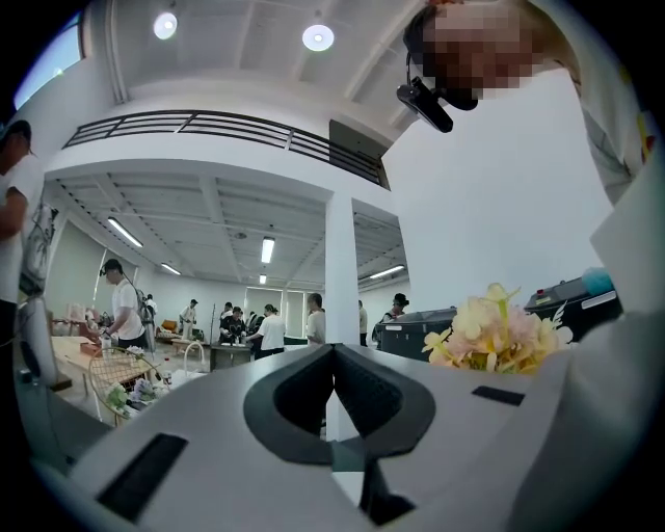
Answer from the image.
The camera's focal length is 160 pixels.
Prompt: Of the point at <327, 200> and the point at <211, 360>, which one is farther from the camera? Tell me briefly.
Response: The point at <211, 360> lies farther out.

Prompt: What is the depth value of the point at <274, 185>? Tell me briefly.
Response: 4.9 ft.

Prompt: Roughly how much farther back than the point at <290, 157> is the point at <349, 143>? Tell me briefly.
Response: About 8.7 ft further away.

